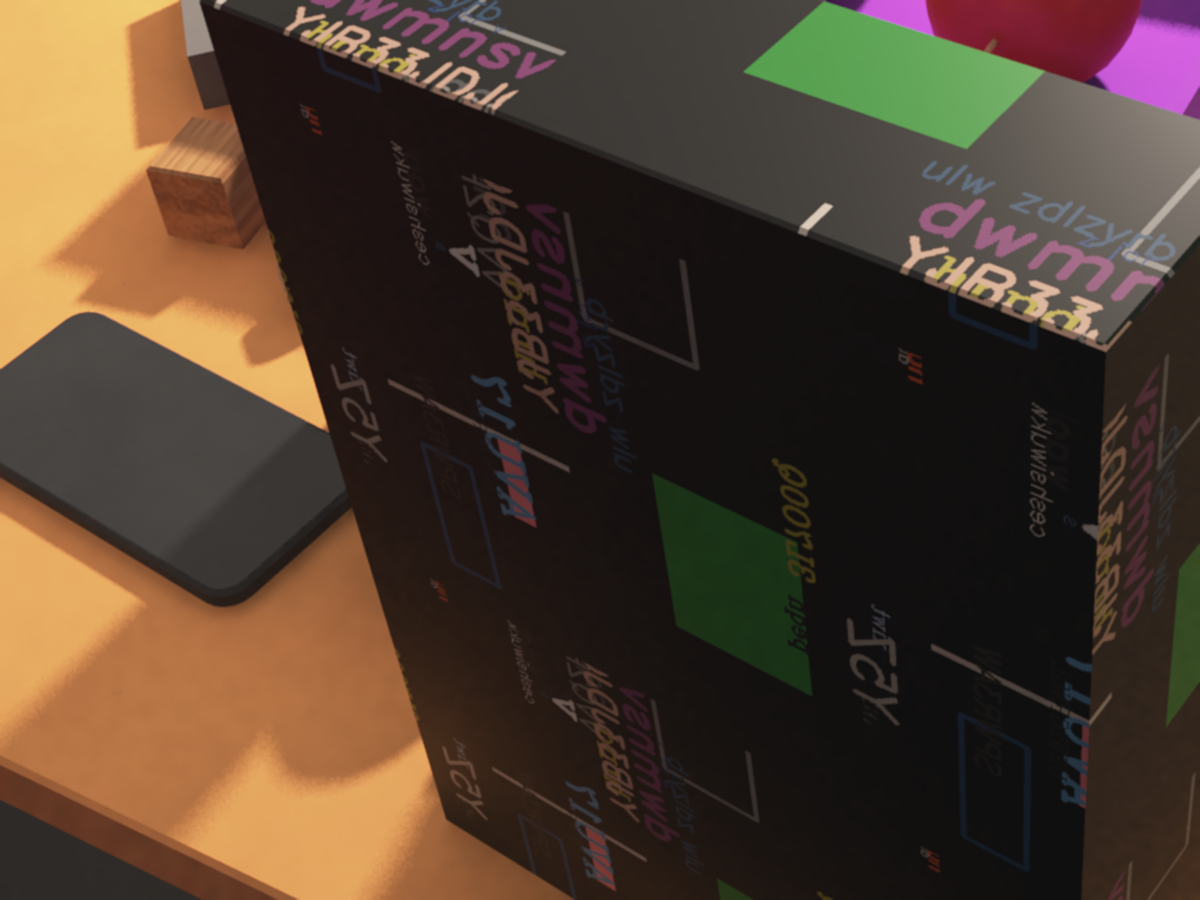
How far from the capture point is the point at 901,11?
899 mm

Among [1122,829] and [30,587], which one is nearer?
[1122,829]

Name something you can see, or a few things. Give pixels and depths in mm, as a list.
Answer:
- cube (207, 186): 828 mm

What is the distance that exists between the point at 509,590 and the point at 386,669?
0.578 ft

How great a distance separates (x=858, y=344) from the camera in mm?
372

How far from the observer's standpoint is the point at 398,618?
0.57 metres

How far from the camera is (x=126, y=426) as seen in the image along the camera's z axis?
0.77 m

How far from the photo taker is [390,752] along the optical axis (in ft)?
2.16

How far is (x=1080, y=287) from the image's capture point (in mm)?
344

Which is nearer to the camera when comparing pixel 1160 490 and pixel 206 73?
pixel 1160 490

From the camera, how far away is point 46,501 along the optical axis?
753 mm

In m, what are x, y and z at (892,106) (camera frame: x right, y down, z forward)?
(0.052, -0.061, 0.385)

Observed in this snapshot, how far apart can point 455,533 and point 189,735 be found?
0.20 m

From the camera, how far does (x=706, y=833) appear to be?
53.1cm

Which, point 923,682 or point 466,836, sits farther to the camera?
point 466,836

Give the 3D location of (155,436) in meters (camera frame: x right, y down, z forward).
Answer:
(-0.157, -0.005, 0.764)

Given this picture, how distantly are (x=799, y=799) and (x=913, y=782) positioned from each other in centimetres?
4.3

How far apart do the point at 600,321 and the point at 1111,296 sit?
0.11 meters
